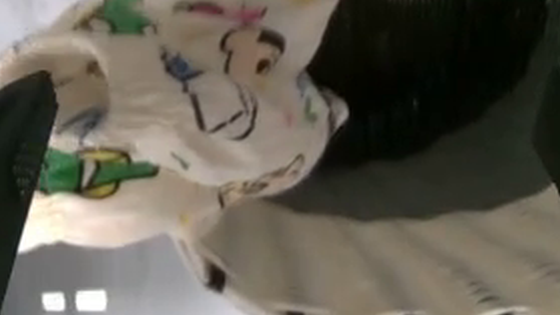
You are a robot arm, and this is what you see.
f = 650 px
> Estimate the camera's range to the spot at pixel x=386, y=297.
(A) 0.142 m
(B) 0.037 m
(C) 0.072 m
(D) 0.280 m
(D) 0.280 m
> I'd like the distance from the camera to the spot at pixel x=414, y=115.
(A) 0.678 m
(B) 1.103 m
(A) 0.678 m
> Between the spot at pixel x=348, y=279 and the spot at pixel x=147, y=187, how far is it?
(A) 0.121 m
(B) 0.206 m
(A) 0.121 m
